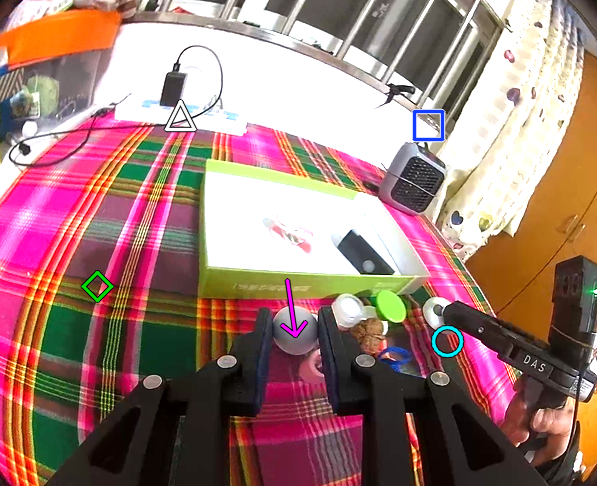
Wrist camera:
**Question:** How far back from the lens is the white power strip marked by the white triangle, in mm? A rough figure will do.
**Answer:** 353 millimeters

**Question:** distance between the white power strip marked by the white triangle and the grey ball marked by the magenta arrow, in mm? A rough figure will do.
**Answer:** 414 millimeters

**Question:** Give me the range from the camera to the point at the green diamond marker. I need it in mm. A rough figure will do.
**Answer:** 130 millimeters

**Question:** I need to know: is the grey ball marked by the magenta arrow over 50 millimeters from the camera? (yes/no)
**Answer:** yes

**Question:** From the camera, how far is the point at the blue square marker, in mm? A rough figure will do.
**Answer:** 609 millimeters

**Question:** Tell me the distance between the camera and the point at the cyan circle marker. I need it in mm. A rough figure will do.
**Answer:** 238 millimeters

